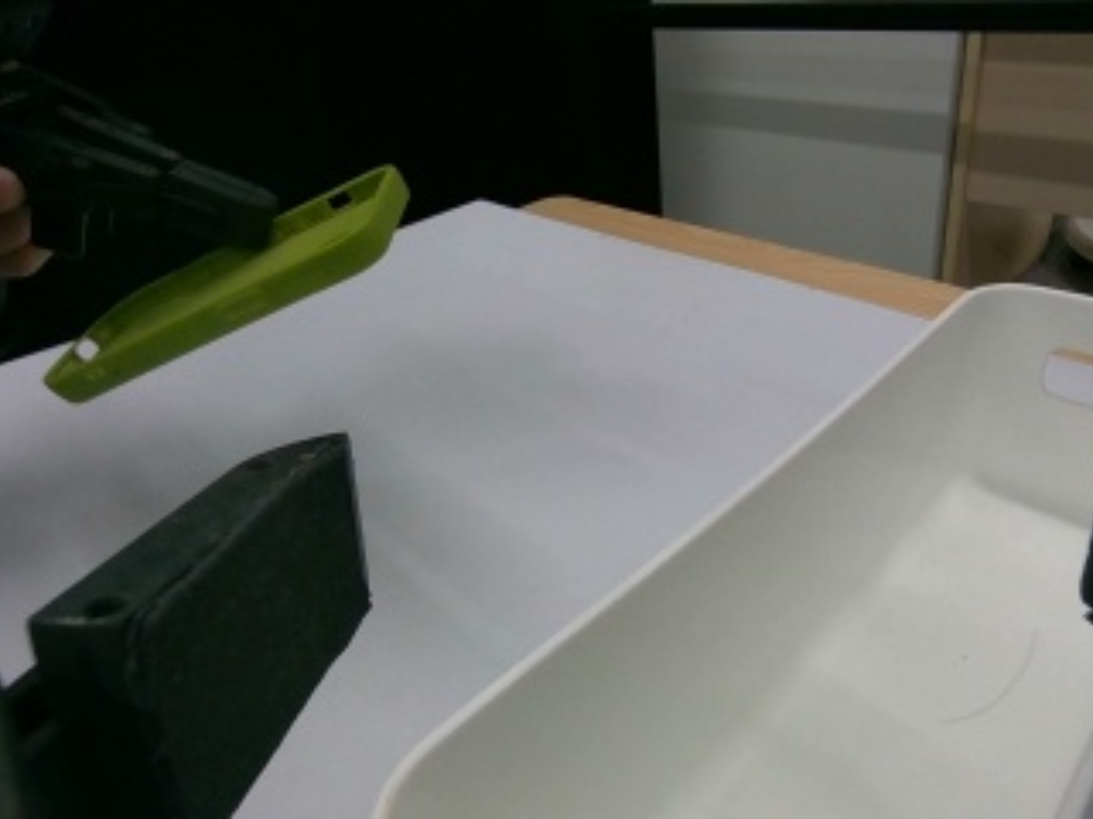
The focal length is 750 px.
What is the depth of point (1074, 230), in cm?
181.4
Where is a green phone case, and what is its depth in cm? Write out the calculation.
Location: (237, 284)
Opposite edges: (44, 381), (405, 201)
Apparent span = √((405 − 44)² + (381 − 201)²) = 403 px
True span ≈ 15.7 cm
Depth = focal length × true span ÷ apparent span = 750 × 15.7 ÷ 403 = 29.2 cm
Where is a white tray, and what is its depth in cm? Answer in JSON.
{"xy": [845, 663], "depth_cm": 25.5}
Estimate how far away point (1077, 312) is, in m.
0.268
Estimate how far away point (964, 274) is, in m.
1.605
